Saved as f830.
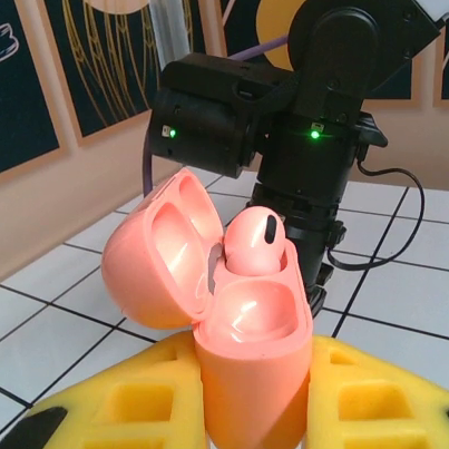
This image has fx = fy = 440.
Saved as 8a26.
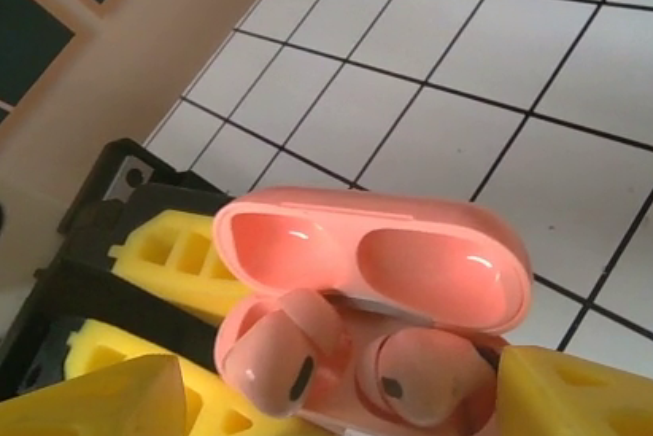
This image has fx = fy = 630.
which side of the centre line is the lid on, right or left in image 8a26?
right
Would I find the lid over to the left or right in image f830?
left
